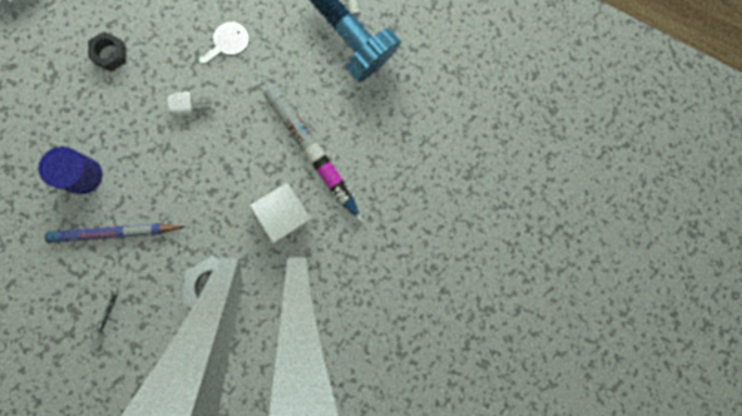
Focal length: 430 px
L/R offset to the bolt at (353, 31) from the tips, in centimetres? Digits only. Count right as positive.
+4.2
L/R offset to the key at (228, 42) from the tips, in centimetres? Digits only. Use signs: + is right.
-6.2
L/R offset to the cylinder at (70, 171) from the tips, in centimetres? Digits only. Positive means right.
-16.0
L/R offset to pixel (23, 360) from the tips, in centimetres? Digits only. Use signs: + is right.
-19.9
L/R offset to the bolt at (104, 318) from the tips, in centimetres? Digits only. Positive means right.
-14.2
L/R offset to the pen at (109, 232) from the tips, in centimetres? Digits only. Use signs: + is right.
-14.3
